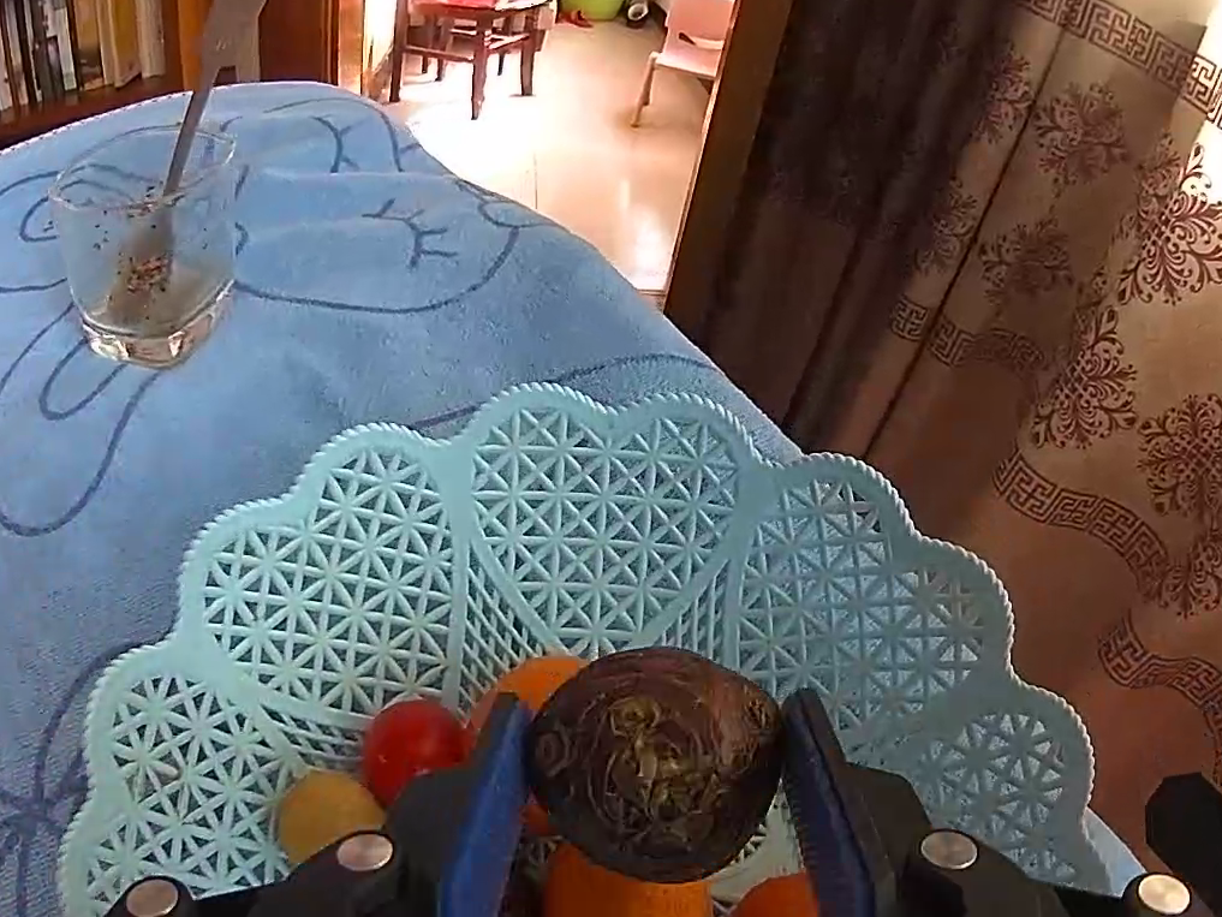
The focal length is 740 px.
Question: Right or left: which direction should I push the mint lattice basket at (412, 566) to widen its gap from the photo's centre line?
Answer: Left

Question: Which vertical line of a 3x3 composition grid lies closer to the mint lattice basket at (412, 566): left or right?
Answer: Left

